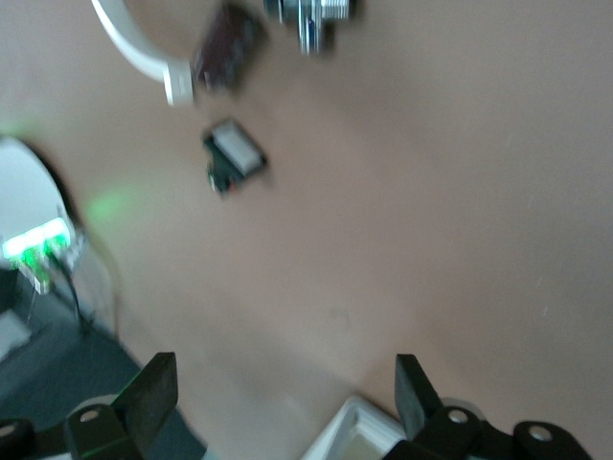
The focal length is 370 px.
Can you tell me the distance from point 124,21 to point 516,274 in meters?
0.38

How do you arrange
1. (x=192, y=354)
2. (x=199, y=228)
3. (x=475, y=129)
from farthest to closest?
(x=192, y=354) > (x=199, y=228) > (x=475, y=129)

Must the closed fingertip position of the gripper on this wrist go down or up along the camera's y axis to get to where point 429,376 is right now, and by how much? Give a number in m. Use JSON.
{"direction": "down", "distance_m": 0.071}

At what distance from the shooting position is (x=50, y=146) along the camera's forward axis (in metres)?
0.49

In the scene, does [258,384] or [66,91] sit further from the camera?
[258,384]

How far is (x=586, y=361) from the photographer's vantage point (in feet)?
0.87

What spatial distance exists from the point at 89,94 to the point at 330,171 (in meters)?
0.29

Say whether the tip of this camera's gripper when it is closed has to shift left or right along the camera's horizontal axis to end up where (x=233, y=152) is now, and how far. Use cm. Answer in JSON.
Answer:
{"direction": "left", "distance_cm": 5.2}

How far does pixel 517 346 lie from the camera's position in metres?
0.29

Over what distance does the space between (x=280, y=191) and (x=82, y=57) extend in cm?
25.3

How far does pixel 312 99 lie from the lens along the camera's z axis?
0.897ft

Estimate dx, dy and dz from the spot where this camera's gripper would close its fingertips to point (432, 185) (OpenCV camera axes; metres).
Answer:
(0.097, -0.096, 0.096)

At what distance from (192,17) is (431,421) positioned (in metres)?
0.32

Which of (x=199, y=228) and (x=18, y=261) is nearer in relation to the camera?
(x=199, y=228)

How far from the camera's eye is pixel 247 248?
0.39 m

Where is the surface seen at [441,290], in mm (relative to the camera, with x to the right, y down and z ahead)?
(106, 46, 297)

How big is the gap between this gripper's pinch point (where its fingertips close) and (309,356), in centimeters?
27.1

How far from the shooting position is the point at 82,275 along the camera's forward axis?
627 mm

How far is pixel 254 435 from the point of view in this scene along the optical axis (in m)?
0.59

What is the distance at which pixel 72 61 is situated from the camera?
38.5cm

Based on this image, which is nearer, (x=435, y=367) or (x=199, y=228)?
(x=435, y=367)

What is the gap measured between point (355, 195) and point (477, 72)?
0.12 meters

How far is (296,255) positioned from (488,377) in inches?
7.81

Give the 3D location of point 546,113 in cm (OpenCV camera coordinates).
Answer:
(13.4, -6.8, 20.8)

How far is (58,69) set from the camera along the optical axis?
1.319 ft

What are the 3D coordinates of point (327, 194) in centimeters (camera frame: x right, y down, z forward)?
(1.4, -3.3, 30.7)

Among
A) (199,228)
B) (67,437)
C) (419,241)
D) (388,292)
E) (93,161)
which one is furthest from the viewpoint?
(93,161)
